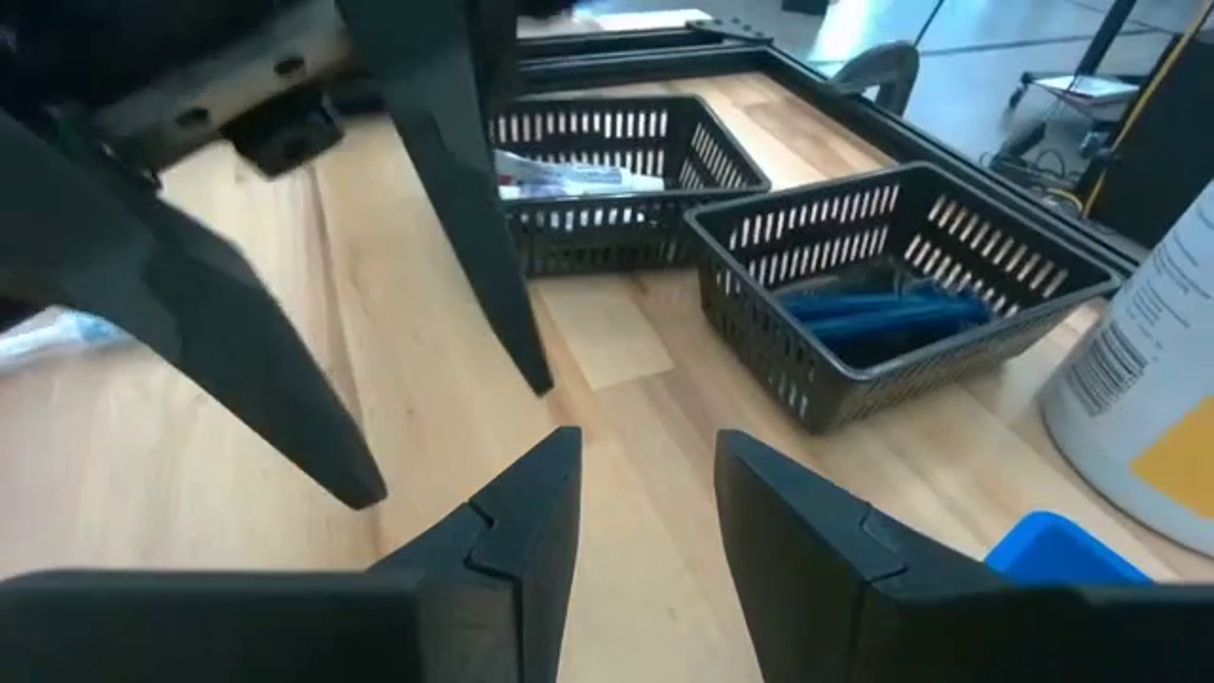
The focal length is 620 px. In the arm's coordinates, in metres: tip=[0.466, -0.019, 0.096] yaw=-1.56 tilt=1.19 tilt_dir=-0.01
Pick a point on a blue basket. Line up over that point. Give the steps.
Blue basket: pixel (1048, 553)
Where the gripper would land: (621, 677)
Offset right in the picture ≈ 0.112 m
Offset up in the picture ≈ 0.015 m
Picture right, in the arm's axes = (cos(yaw), sin(yaw)) = (cos(-1.56), sin(-1.56)) = (0.011, -1.000)
Picture up, in the arm's axes = (-sin(yaw), cos(yaw)) = (1.000, 0.011)
Move = offset right × picture right + offset up × picture up = 0.112 × (0.011, -1.000) + 0.015 × (1.000, 0.011) = (0.016, -0.112) m
Goal = tip + move = (0.466, -0.019) + (0.016, -0.112) = (0.482, -0.131) m
Length of the move = √(0.016² + (-0.112)²) = 0.113 m
Lined up to begin with (within 0.02 m)? 0.113 ≥ 0.02, so no
